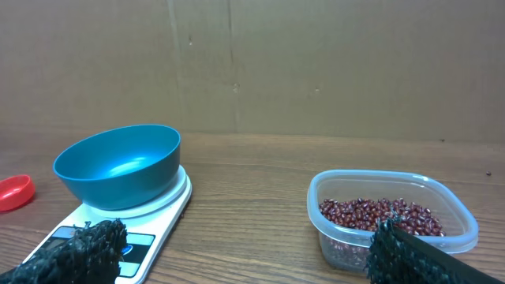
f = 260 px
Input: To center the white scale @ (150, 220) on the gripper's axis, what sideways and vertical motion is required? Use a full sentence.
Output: It's 135 mm to the left and 167 mm down in the gripper's frame.
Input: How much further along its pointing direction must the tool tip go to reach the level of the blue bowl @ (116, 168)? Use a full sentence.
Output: Ignoring sideways offset, the blue bowl is ahead of the fingertips along the gripper's pointing direction by 295 mm.
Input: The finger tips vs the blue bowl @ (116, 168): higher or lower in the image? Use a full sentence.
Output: The finger tips are lower in the image.
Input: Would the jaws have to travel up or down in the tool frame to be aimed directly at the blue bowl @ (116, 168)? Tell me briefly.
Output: It's down in the gripper's frame.
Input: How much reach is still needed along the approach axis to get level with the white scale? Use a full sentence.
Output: The gripper's remaining advance to be level with the white scale is 194 mm.
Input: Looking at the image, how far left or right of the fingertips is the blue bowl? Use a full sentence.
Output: For the fingers to line up with the blue bowl, the hand should shift 225 mm to the left.
